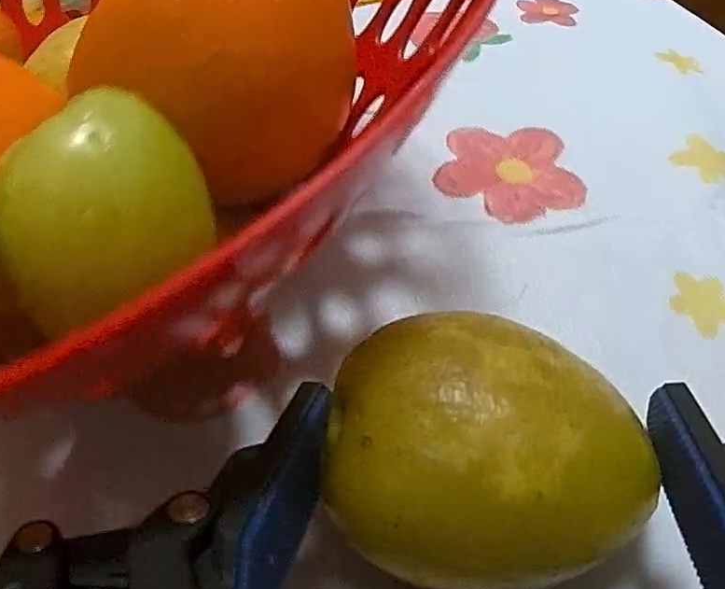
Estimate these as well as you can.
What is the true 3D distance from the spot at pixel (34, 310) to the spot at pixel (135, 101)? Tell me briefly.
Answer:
They're about 4.5 cm apart.
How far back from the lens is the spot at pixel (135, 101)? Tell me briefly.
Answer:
It's 10.5 cm away.
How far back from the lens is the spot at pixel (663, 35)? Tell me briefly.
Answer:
25.5 cm, roughly.
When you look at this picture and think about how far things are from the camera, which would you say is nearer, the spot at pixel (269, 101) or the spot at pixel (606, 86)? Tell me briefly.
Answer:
The spot at pixel (269, 101) is closest.
